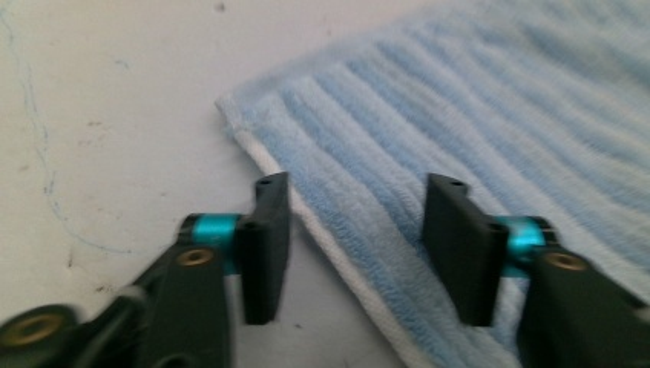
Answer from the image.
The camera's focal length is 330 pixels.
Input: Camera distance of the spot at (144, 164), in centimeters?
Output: Approx. 12.0 cm
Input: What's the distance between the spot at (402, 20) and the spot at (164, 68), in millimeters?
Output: Approx. 123 mm
